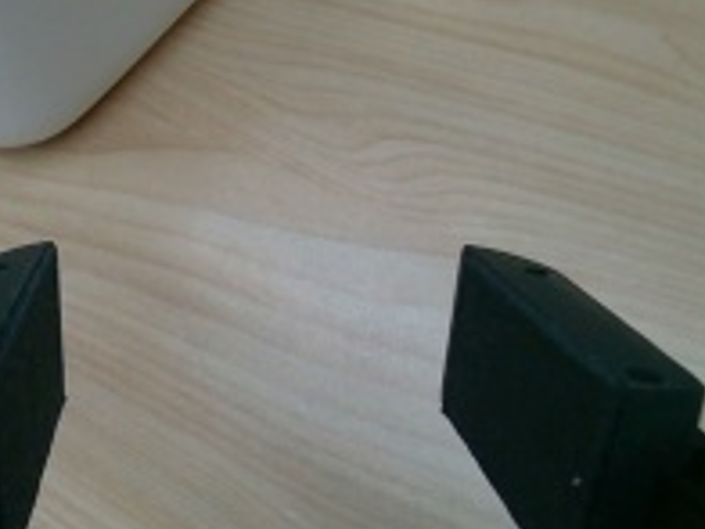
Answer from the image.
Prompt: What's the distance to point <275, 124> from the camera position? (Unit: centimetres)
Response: around 25.1 cm

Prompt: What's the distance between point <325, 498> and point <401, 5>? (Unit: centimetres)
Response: around 16.9 cm

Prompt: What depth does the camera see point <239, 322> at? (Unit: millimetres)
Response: around 219 mm

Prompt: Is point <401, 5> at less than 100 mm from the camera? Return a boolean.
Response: false

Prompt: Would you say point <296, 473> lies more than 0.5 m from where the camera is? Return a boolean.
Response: false

